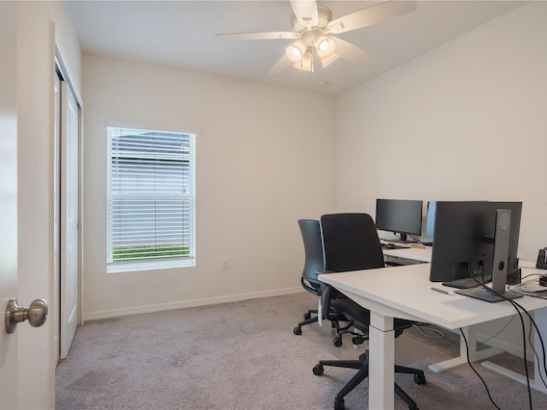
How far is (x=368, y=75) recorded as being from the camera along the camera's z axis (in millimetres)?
3716

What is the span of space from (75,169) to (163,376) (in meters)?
1.94

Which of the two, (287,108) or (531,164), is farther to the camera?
(287,108)

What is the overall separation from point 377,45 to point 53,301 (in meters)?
3.28

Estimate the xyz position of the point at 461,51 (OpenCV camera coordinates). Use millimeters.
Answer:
(1686, -1376, 2825)

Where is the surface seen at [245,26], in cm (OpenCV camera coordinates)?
(-24, -151, 265)

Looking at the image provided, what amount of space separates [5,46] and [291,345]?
2555 mm

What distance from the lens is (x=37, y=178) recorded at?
4.75 ft

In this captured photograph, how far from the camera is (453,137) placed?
2.92 meters

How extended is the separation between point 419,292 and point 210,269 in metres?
2.67

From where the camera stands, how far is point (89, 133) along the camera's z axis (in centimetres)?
316

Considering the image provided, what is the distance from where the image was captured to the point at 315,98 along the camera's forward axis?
4.29 metres

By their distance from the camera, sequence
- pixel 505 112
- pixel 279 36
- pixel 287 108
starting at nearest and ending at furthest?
pixel 279 36 → pixel 505 112 → pixel 287 108

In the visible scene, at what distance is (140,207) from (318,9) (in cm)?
258

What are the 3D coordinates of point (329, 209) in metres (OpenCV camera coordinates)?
(0.79, 0.06, 4.41)

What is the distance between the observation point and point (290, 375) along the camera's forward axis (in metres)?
2.15

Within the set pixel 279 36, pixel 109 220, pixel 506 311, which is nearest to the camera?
pixel 506 311

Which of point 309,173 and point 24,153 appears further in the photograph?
point 309,173

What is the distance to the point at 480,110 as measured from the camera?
8.86 ft

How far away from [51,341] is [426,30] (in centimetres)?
354

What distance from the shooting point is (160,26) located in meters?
2.65

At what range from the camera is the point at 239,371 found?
2.21 m

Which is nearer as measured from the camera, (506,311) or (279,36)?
(506,311)
